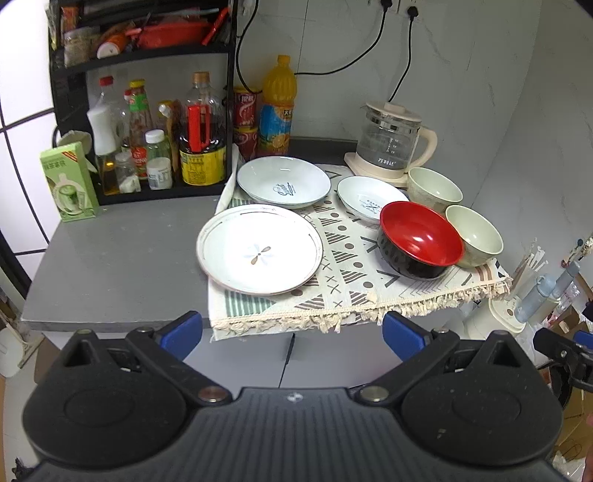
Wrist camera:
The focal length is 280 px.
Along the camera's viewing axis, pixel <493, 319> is 73.3 cm out.
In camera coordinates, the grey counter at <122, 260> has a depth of 40.1 cm.
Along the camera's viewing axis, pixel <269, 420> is 5.0 cm out.
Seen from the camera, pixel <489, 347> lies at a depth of 7.1 cm.
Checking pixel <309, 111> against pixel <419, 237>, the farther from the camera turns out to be pixel <309, 111>.
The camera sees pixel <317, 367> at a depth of 61.8 cm.
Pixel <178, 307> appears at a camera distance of 36.0 cm.
